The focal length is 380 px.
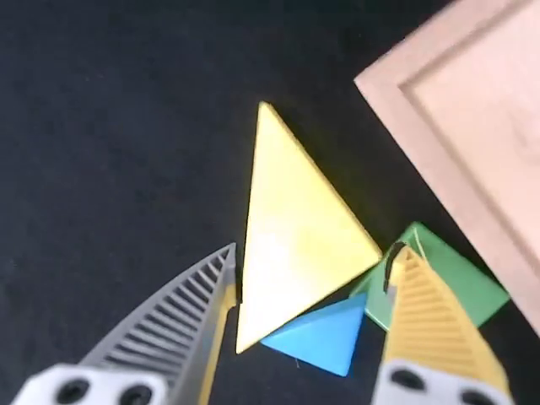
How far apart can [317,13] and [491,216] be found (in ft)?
0.282

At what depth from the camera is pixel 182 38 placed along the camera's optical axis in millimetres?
148

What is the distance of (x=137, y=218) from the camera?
16.7 centimetres

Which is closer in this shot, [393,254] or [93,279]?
[393,254]

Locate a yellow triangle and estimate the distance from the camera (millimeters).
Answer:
(291, 228), 134 millimeters

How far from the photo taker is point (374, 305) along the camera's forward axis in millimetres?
135

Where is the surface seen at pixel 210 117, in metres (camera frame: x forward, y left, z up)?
(0.149, 0.020, 0.031)

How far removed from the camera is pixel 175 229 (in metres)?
0.162

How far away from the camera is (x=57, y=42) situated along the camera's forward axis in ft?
0.541

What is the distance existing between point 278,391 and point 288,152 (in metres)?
0.098

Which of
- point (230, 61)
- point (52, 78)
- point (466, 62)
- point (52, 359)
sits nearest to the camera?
point (466, 62)

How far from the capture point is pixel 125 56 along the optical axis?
157 millimetres

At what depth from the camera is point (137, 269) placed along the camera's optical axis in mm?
171

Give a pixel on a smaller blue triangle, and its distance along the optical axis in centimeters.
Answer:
[321, 333], 14.0 centimeters

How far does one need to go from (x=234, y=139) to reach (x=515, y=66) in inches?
3.68

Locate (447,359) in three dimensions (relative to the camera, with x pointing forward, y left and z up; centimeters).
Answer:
(7.9, -3.8, -3.3)

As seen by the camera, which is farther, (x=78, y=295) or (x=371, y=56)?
(x=78, y=295)

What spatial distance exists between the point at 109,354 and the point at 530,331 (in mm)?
129

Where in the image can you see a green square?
(443, 274)

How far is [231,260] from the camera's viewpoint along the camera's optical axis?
11.7 cm
